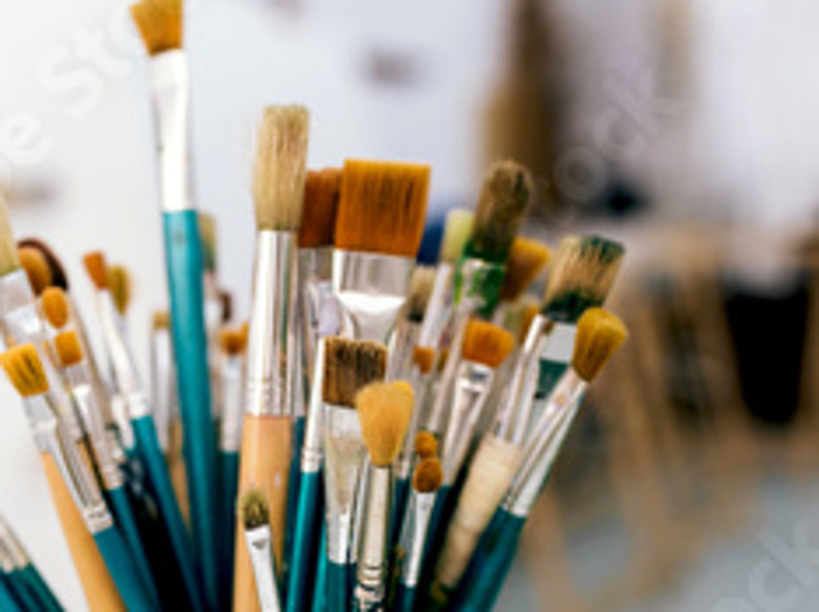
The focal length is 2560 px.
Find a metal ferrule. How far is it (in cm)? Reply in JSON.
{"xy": [271, 326], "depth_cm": 72.9}
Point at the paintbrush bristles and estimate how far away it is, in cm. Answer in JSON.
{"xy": [281, 169], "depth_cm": 71.8}
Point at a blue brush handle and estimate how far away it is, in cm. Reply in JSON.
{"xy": [194, 389], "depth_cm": 77.9}
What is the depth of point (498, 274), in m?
0.792
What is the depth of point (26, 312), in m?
0.745
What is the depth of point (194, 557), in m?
0.794
